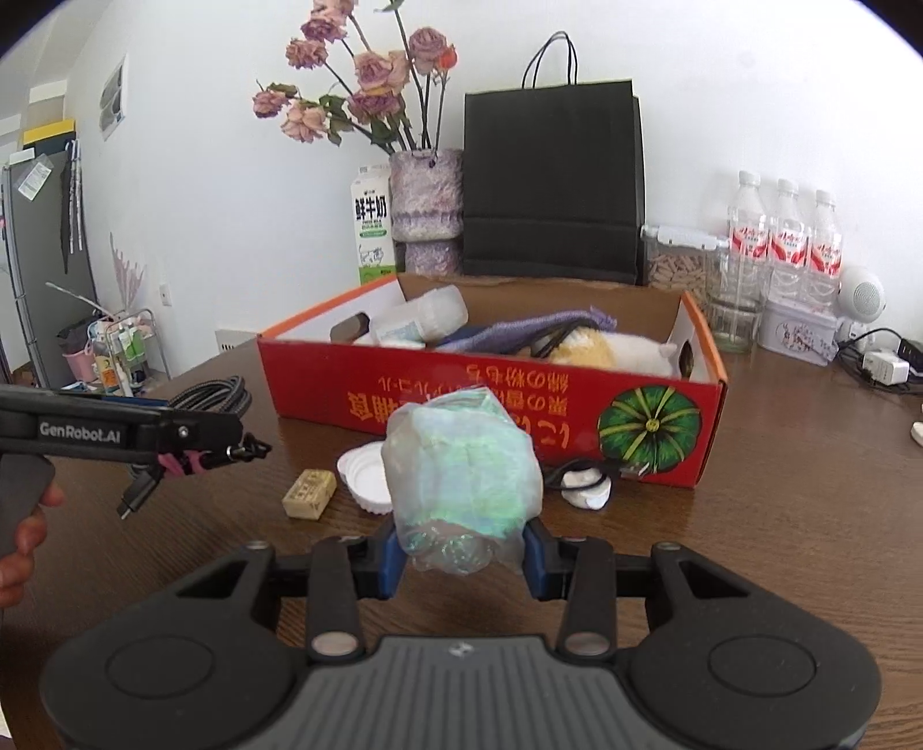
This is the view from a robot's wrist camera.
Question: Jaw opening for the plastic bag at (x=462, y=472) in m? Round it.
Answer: The plastic bag at (x=462, y=472) has a width of 0.04 m.

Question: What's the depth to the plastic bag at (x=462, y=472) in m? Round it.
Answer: The distance from the camera to the plastic bag at (x=462, y=472) is 0.12 m.

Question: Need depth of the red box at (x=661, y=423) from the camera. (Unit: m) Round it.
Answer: The red box at (x=661, y=423) is at a depth of 0.22 m.

